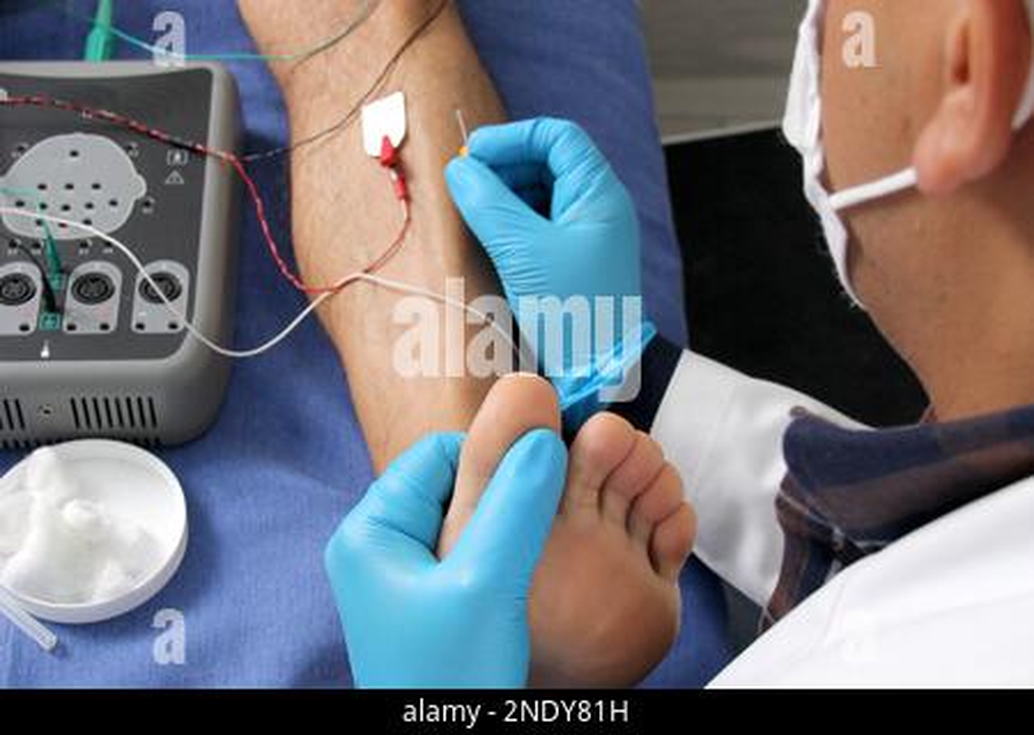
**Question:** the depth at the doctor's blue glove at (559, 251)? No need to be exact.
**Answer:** 38 in

